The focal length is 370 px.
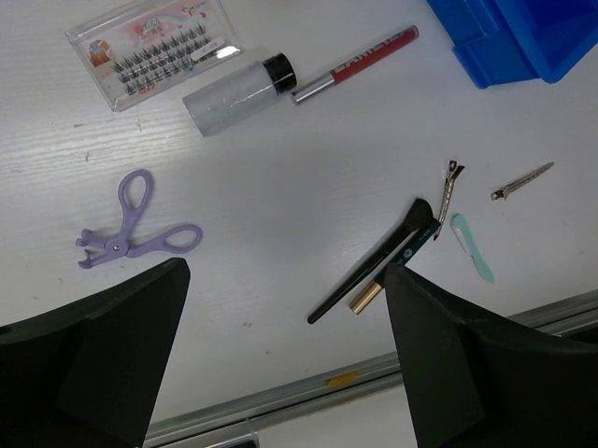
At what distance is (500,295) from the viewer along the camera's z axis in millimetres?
445

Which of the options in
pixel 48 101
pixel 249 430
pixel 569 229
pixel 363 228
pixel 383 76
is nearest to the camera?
pixel 48 101

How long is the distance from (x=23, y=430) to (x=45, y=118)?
0.295 m

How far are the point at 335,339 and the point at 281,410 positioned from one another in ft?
0.348

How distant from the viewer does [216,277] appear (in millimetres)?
353

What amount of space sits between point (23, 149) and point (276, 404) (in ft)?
1.142

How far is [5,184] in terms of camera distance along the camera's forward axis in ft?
0.959

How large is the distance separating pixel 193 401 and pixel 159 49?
1.109ft

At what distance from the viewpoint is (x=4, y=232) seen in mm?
300

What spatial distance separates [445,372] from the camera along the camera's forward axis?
89 mm

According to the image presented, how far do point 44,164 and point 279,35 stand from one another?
22.3 centimetres

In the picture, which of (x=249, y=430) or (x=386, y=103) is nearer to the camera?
(x=386, y=103)

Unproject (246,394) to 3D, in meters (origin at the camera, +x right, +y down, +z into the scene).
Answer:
(-0.057, 0.180, 0.393)

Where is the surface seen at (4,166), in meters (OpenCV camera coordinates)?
(-0.235, -0.048, 0.289)

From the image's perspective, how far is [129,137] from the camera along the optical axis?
1.004ft

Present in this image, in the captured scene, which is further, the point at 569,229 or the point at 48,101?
the point at 569,229

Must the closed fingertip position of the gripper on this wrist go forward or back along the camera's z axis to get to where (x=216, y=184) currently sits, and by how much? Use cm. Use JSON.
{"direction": "forward", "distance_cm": 18.3}

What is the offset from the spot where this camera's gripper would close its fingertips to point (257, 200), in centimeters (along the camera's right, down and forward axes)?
(-3.3, -4.2, 19.5)

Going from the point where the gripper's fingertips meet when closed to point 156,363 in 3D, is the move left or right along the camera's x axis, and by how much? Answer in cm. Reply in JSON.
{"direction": "left", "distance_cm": 4.1}

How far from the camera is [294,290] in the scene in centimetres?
37.6

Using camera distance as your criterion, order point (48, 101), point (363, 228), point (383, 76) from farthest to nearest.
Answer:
point (363, 228)
point (383, 76)
point (48, 101)

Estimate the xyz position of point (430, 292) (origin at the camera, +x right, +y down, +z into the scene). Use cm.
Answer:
(3.8, 1.9, 10.6)

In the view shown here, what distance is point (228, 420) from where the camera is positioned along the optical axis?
40.2cm

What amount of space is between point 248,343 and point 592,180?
44.6 centimetres

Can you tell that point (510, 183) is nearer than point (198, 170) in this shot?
No

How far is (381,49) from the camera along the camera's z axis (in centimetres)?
33.1

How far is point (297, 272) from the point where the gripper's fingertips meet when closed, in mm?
224
